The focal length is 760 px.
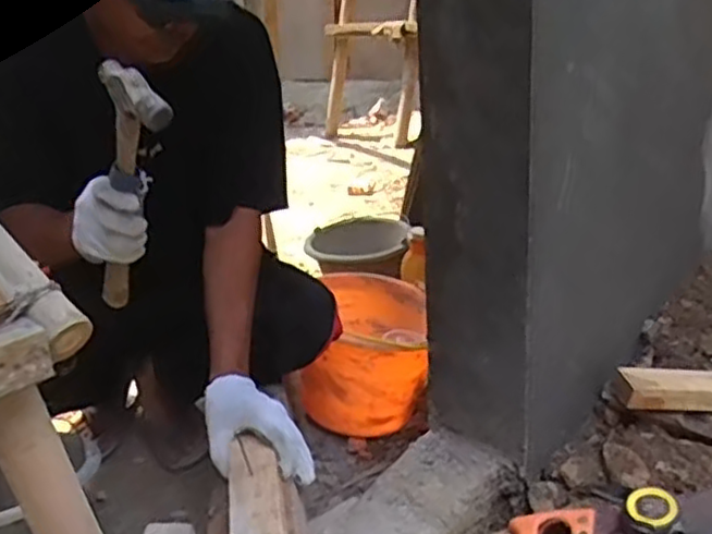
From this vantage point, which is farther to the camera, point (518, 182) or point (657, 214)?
point (657, 214)

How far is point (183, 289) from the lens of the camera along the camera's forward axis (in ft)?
4.096

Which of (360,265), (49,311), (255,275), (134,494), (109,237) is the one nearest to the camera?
(49,311)

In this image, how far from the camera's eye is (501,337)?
97.4cm

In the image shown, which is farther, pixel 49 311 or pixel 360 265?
pixel 360 265

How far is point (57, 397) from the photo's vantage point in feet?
4.432

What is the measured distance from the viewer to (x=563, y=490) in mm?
1031

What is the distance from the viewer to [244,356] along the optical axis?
3.354ft

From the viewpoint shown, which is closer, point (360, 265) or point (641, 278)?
point (641, 278)

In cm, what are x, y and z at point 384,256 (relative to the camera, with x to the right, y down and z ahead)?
(6.0, -2.2, 159.3)

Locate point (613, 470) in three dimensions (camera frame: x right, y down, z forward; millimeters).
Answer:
(347, 273, 1028)

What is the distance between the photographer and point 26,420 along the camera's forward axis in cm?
75.5

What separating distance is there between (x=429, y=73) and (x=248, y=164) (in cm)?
39.4

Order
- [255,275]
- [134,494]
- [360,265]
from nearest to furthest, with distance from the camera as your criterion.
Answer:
[255,275]
[134,494]
[360,265]

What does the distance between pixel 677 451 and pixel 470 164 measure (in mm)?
526

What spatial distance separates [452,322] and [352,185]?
1.529 m

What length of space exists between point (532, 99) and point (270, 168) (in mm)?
486

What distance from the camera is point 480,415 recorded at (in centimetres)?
104.1

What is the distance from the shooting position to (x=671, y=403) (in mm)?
1119

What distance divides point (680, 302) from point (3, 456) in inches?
44.10

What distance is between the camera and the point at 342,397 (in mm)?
1281

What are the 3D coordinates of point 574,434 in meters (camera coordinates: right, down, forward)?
(0.324, 0.248, 1.133)

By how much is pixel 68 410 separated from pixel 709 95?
1277mm
